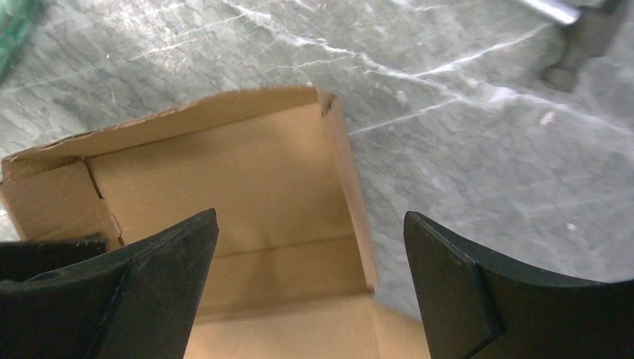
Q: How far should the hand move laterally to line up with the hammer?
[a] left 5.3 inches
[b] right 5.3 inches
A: b
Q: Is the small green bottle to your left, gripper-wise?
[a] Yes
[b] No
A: a
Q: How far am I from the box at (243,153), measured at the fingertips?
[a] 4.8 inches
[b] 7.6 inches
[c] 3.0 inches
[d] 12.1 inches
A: c
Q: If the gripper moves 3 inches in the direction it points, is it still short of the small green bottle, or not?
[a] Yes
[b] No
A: a
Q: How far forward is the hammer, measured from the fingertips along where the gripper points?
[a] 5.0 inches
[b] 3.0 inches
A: b
